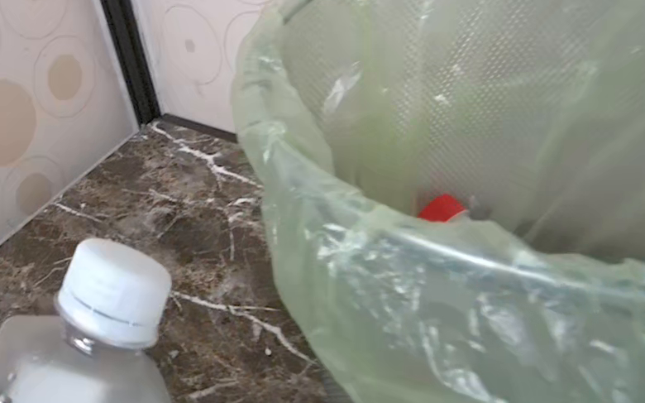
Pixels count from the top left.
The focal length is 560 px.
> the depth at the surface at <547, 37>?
Approximately 361 mm.
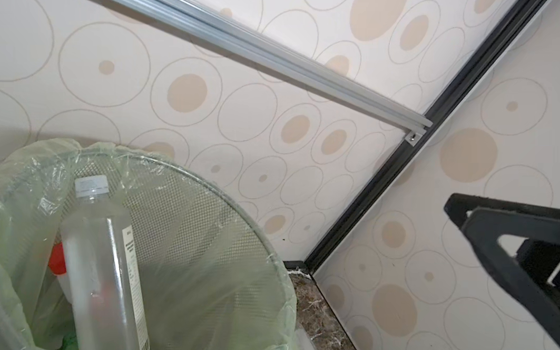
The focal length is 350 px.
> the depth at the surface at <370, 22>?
Approximately 566 mm.
